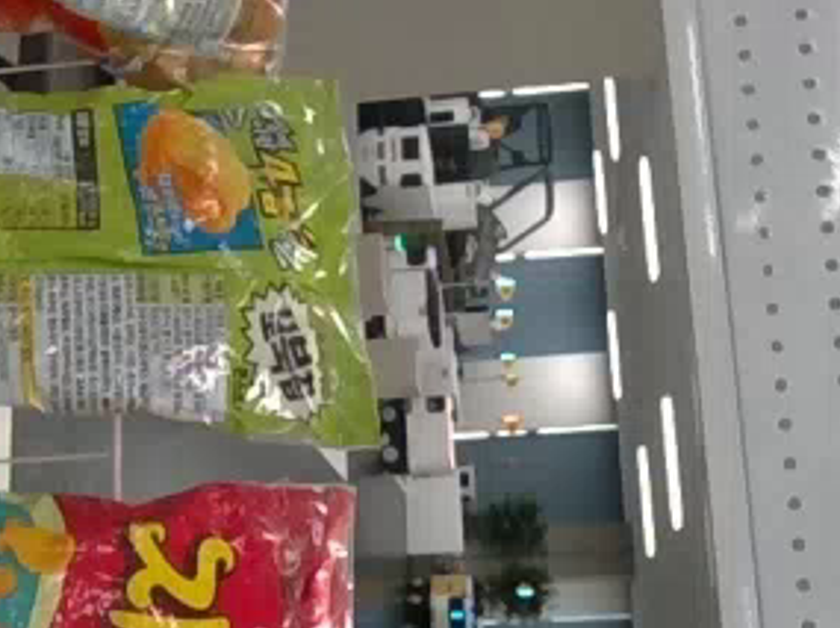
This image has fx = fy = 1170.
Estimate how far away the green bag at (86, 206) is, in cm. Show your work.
Actual size ≈ 12.8 cm
Edges: (85, 409), (87, 91)
Size in pixels = sqrt((87 - 85)^2 + (409 - 91)^2) = 318 px
Depth = focal length * actual size / size in pixels = 1170 * 12.8 / 318 = 47.1 cm
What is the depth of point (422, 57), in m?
2.381
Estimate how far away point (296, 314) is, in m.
0.463
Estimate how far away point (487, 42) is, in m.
2.326
